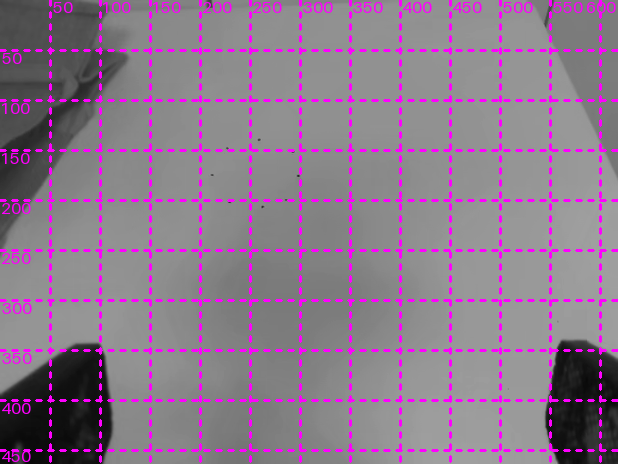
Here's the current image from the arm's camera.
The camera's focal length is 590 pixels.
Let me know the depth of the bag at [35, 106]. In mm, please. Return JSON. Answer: {"result_mm": 540}
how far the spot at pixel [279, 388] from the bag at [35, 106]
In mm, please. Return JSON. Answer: {"result_mm": 353}
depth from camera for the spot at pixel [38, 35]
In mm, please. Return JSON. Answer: {"result_mm": 590}
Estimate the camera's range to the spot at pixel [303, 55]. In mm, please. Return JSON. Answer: {"result_mm": 628}
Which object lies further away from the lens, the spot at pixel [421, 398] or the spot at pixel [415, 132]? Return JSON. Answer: {"result": "spot at pixel [415, 132]"}
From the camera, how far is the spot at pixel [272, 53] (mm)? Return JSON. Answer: {"result_mm": 631}
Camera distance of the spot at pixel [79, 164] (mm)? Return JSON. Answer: {"result_mm": 517}
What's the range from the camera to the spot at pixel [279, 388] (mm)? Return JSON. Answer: {"result_mm": 379}
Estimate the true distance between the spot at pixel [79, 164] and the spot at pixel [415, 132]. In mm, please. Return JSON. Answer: {"result_mm": 302}
